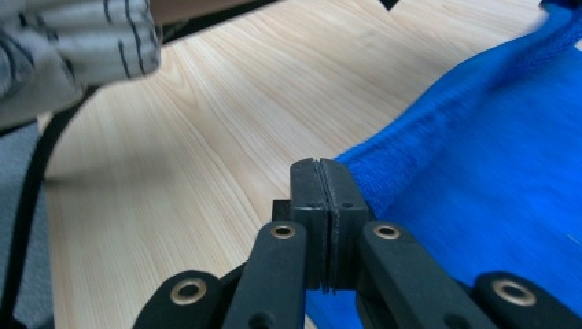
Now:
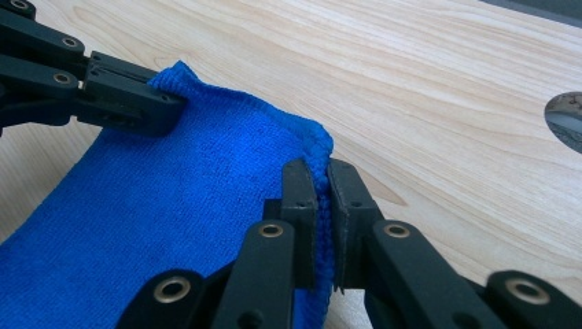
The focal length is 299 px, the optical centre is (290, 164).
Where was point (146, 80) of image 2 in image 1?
moved
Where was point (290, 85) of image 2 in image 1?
out of view
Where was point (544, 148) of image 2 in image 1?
out of view
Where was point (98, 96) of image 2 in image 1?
moved
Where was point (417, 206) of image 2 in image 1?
out of view
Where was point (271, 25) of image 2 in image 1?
out of view
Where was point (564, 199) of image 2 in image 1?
out of view
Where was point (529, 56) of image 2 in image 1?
out of view
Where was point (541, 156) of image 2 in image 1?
out of view
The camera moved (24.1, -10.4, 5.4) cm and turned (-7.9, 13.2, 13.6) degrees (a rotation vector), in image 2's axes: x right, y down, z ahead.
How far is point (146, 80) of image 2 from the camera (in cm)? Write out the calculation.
Match in image 1: it moved, so can't triangulate
Depth by eye ≈ 12.5 cm
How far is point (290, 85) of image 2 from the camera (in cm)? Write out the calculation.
Match in image 1: out of view, so can't triangulate
Depth by eye ≈ 19.8 cm
